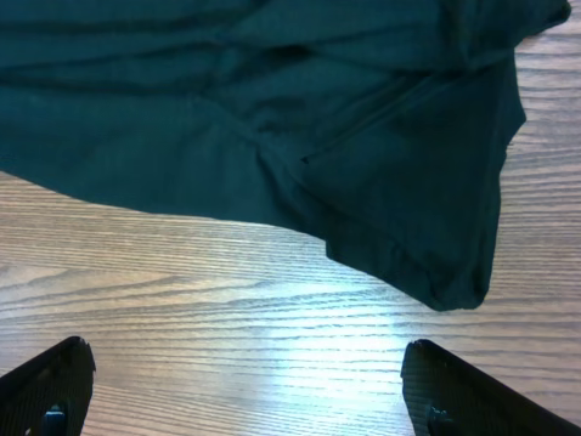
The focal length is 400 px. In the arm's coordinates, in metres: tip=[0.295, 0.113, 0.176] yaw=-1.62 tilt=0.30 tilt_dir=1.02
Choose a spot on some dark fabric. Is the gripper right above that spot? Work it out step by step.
Dark fabric: at (314, 115)
Where the gripper would land: (321, 194)
Offset right in the picture ≈ -0.008 m
Offset up in the picture ≈ 0.051 m
Picture right, in the arm's axes = (cos(yaw), sin(yaw)) = (cos(-1.62), sin(-1.62)) = (-0.049, -0.999)
Picture up, in the arm's axes = (-sin(yaw), cos(yaw)) = (0.999, -0.049)
Move = offset right * picture right + offset up * picture up = -0.008 * (-0.049, -0.999) + 0.051 * (0.999, -0.049) = (0.051, 0.005) m
Target = tip + move = (0.295, 0.113) + (0.051, 0.005) = (0.346, 0.118) m
Length of the move = sqrt(0.051^2 + 0.005^2) = 0.051 m
Lined up (within 0.02 m)? 0.051 >= 0.02, so no
